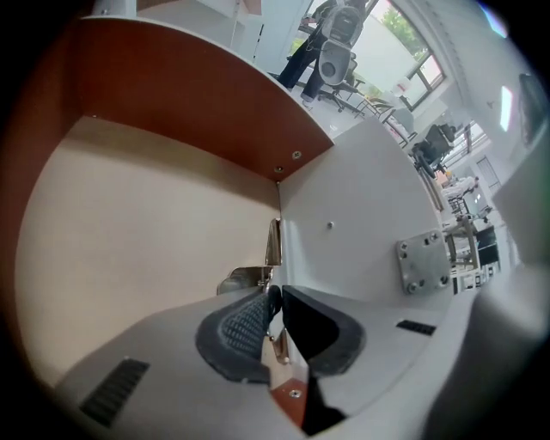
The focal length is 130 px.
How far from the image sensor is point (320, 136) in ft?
0.388

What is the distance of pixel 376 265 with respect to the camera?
90 mm

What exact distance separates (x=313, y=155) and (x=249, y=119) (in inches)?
3.22

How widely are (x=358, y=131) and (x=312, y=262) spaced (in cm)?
15.2

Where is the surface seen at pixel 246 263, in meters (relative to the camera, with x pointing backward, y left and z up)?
(-0.122, 0.030, -0.042)

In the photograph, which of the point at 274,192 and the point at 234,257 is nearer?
the point at 234,257

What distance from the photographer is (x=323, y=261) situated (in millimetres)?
125

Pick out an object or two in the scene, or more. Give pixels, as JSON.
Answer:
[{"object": "small metal fitting", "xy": [245, 276]}, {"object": "open drawer", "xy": [154, 214]}]

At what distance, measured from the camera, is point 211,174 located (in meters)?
0.120

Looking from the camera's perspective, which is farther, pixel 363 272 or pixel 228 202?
pixel 228 202

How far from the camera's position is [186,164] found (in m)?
0.103

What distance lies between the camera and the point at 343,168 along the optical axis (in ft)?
0.399

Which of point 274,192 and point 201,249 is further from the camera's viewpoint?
point 274,192

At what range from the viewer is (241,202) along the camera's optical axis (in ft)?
0.447

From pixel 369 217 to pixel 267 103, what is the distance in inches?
5.22

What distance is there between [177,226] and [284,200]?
0.128 m

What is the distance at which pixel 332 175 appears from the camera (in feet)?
0.426

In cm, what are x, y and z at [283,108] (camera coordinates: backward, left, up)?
(-9.2, -0.5, 9.8)
